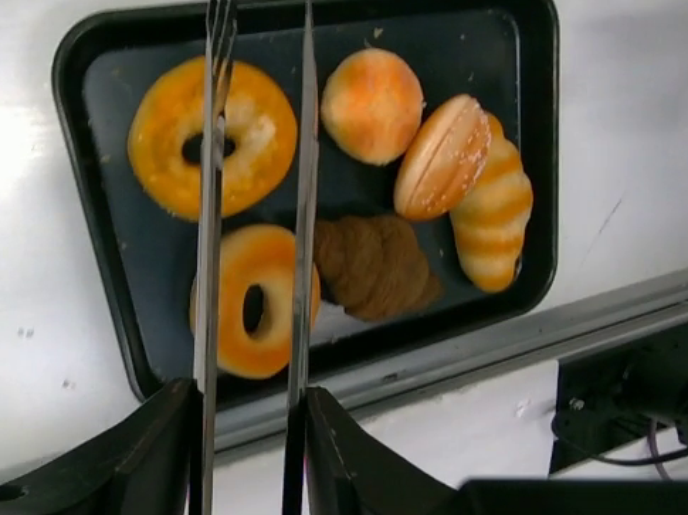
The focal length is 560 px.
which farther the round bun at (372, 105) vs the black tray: the black tray
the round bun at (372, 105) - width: 0.064 metres
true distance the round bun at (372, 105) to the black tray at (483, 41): 0.124 metres
